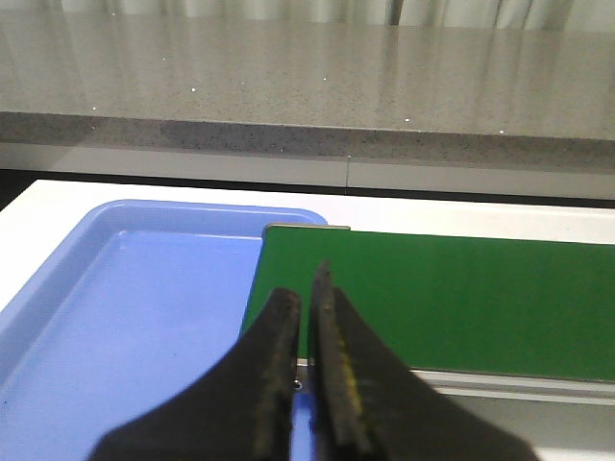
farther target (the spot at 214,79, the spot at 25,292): The spot at 214,79.
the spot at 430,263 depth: 394 millimetres.
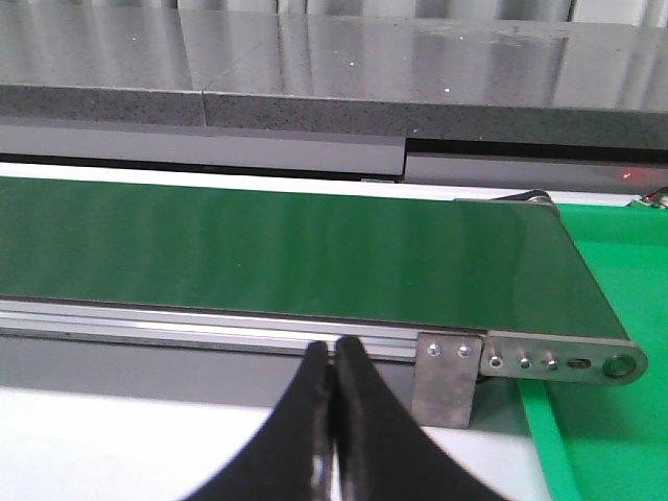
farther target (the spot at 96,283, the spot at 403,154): The spot at 403,154.
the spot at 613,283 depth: 421 millimetres.
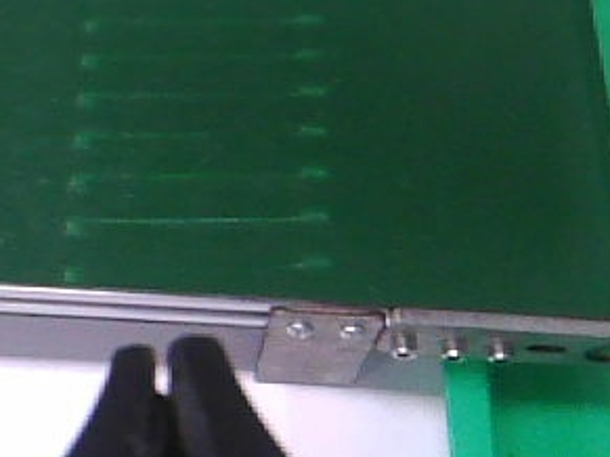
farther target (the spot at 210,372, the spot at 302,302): The spot at 302,302.
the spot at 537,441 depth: 371 millimetres.
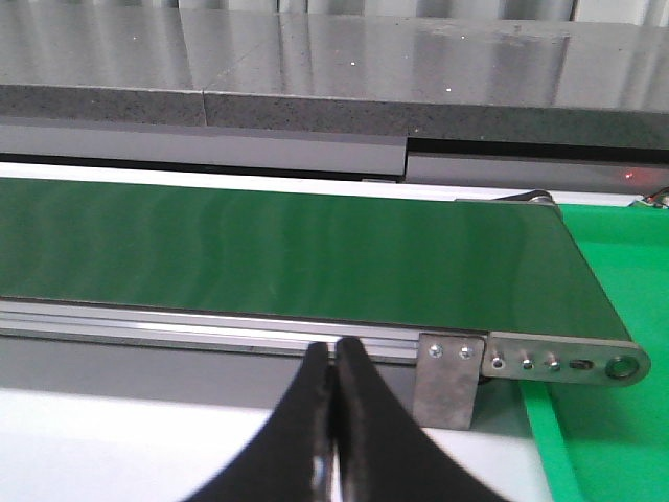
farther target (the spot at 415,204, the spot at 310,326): The spot at 415,204.
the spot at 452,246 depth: 338 millimetres.
